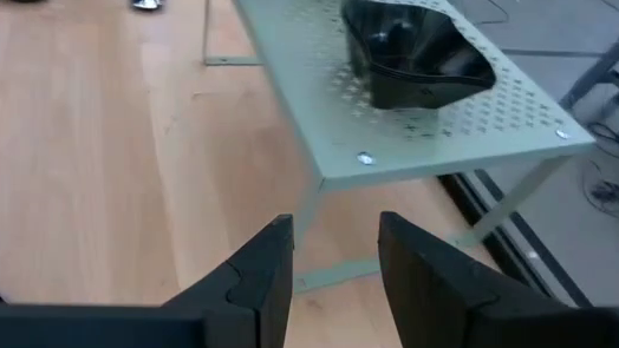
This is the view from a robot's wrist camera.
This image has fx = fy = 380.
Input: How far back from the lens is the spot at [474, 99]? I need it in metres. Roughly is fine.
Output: 0.29
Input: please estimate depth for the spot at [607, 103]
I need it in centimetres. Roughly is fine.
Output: 261
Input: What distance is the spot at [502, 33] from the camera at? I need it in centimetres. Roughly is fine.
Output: 297
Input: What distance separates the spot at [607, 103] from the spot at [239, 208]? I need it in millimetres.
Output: 3099
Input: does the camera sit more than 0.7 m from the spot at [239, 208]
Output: no
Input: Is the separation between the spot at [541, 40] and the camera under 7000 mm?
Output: yes
